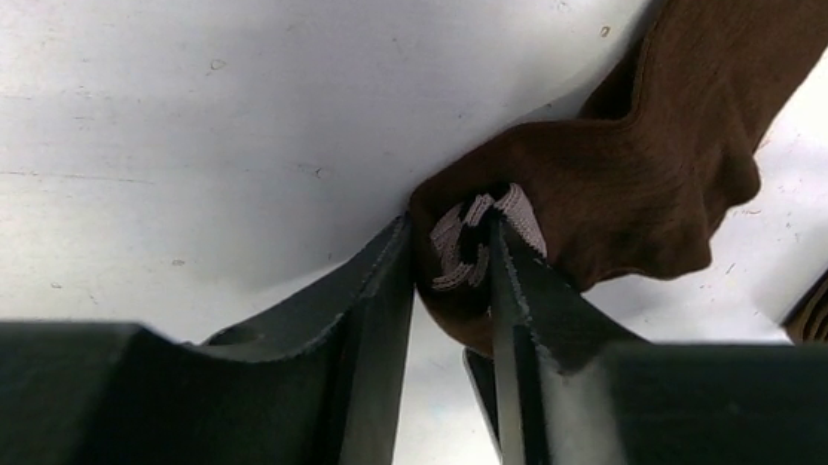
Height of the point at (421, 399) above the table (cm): 0.0
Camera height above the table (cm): 10.2
